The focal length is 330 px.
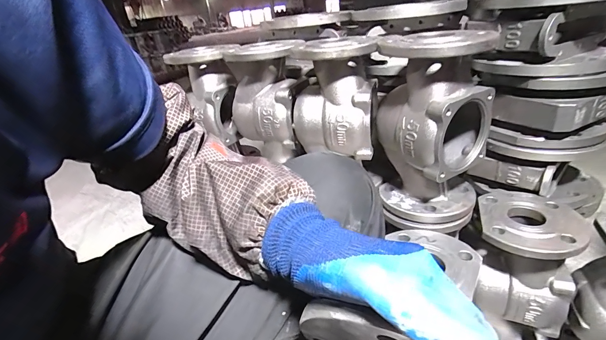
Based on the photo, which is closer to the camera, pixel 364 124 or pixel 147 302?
pixel 147 302

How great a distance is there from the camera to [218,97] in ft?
2.169

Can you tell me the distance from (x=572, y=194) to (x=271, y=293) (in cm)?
58.5

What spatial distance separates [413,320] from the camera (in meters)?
0.168

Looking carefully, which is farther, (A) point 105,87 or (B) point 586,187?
(B) point 586,187

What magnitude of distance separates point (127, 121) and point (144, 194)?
82mm

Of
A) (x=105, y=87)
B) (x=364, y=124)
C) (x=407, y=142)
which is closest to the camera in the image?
(x=105, y=87)

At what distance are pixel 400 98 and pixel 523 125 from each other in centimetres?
19.9

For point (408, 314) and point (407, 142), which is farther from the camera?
point (407, 142)

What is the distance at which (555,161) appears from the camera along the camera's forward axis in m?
0.530

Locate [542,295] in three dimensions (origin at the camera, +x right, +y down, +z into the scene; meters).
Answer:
(0.367, 0.193, 0.499)

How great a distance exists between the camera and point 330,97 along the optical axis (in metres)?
0.551

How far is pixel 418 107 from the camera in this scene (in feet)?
1.548

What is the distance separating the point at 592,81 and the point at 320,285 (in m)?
0.518

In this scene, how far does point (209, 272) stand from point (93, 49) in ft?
0.647

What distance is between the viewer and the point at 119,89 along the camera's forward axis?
21.3 centimetres

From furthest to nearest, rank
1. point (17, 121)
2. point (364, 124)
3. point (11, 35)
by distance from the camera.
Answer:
point (364, 124), point (17, 121), point (11, 35)

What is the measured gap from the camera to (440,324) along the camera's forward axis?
16.7 centimetres

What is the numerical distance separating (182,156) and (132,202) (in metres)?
1.090

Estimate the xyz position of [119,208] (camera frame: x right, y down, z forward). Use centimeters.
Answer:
(-68.6, 14.3, 121.7)

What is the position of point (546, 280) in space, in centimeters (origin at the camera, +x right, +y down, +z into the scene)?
(37.1, 16.8, 49.7)

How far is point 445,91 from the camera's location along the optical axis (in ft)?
1.471

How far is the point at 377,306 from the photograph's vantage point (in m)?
0.178
